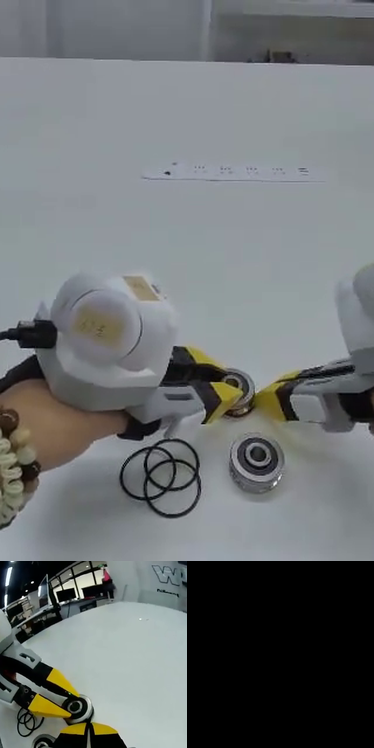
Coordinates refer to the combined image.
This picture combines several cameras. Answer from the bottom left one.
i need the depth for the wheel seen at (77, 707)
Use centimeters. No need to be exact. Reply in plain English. Close to 11 centimeters.
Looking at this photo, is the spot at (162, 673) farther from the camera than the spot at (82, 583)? nope
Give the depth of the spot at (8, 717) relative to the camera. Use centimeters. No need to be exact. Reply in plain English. About 12 centimeters from the camera.
